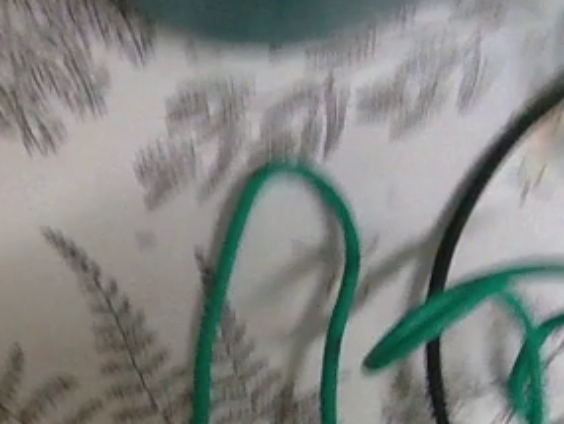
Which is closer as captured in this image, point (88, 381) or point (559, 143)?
point (88, 381)

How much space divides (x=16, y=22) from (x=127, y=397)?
2.92 inches

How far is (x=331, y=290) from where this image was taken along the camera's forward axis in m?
0.152

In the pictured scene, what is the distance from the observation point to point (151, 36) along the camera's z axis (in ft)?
0.503

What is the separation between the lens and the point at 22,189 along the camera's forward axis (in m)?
0.139

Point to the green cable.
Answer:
[285, 173]

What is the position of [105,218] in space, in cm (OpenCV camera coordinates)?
(-3.3, 0.1, 14.2)

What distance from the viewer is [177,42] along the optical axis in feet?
0.507

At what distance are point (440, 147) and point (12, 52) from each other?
90 mm

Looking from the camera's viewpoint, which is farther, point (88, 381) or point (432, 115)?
point (432, 115)

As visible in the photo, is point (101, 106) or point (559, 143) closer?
point (101, 106)

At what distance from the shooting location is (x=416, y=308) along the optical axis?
0.157 meters

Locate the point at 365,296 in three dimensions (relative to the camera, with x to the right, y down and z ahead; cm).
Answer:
(1.6, 1.7, 15.4)

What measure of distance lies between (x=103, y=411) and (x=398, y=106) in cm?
8.7

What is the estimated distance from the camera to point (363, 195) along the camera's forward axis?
0.522 ft

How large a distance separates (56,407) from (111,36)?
72 mm

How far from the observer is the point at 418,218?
0.530ft

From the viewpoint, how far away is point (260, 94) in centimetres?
15.7
